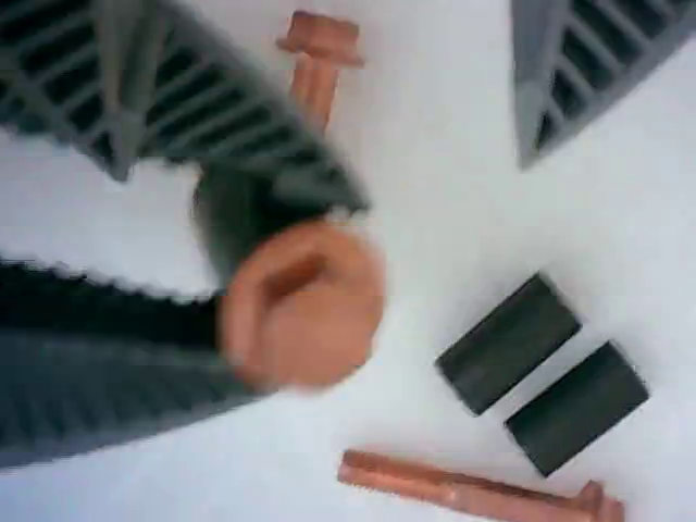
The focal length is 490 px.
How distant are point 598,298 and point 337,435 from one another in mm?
150

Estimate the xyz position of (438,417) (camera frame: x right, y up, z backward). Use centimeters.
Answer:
(4.6, -7.8, -24.7)

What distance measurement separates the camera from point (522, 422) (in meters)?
0.235

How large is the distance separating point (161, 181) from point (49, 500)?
0.191 metres

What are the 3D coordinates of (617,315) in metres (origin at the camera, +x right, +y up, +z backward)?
(0.135, -0.027, -0.247)

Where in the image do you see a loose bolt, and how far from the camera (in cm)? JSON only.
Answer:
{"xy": [467, 495], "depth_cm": 23.1}

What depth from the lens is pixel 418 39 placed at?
0.309m

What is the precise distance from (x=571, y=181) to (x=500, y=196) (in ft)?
0.125

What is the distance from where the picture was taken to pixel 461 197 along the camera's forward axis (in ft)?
0.907

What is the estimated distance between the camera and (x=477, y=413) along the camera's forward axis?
23.9cm

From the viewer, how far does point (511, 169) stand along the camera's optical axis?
27.6 centimetres

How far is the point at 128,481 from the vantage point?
0.264 meters

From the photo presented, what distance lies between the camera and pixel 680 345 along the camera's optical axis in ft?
0.779

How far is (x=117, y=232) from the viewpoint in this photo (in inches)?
11.81

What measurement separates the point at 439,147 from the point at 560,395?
14.8 cm
